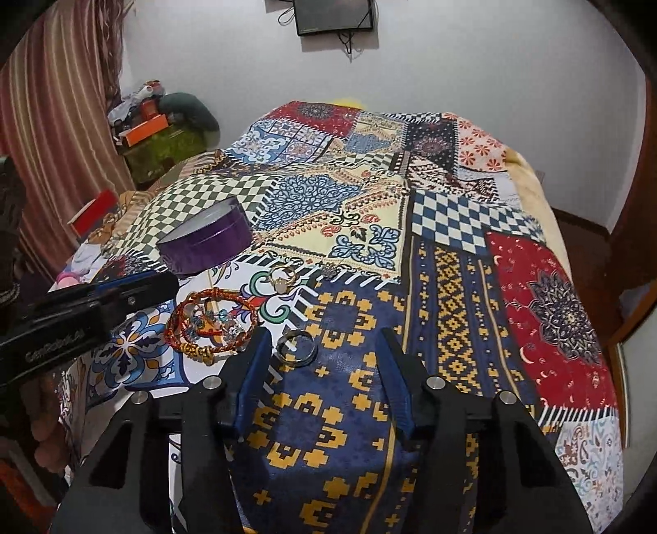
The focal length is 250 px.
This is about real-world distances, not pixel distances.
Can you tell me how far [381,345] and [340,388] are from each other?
31 millimetres

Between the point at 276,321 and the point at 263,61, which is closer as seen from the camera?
the point at 276,321

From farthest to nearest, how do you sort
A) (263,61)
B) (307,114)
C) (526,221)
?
(263,61)
(307,114)
(526,221)

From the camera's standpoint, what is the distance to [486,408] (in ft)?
0.199

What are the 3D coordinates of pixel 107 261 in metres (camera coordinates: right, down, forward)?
(-0.328, -0.015, 0.291)

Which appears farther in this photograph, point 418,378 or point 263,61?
point 263,61

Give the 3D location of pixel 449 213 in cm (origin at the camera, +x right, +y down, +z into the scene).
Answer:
(14.0, -6.2, 24.4)

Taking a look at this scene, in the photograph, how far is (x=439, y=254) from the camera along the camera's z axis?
208 millimetres

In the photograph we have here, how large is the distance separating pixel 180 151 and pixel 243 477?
1.775m

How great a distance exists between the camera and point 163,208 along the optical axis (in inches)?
12.34

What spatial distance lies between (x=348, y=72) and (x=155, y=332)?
1454 mm

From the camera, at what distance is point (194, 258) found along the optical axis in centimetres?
19.5

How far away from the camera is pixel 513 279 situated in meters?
0.186

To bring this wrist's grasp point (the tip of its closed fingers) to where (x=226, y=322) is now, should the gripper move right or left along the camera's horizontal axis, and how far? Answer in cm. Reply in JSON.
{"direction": "left", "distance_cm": 6.1}

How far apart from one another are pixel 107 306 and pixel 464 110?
1.547 meters

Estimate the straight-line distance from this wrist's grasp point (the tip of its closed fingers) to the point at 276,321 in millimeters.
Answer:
35

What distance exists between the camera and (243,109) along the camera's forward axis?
134.4cm

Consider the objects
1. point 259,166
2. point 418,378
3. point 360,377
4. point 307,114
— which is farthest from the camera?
point 307,114

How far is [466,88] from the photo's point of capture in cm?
90.4

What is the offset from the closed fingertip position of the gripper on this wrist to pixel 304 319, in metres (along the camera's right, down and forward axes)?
(-0.011, -0.008, 0.021)

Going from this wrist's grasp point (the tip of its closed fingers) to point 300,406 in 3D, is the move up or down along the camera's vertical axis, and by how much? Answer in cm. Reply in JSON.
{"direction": "down", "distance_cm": 2.6}

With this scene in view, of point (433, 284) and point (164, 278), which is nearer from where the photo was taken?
point (164, 278)

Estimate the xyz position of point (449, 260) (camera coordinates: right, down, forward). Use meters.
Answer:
(0.114, -0.010, 0.203)

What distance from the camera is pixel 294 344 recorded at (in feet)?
0.452

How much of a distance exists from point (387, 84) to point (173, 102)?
1264mm

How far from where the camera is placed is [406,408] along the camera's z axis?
6.8cm

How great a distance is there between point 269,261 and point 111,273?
0.220 metres
